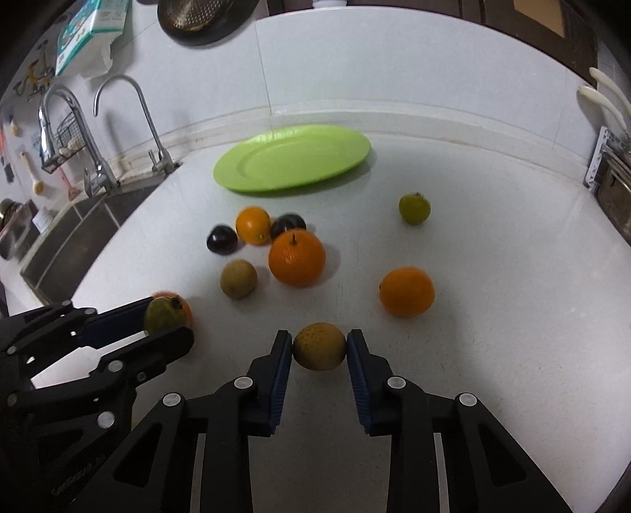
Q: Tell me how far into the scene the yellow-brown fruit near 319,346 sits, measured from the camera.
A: 108 mm
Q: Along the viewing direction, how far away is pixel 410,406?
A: 60 mm
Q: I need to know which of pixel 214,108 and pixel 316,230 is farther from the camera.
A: Pixel 214,108
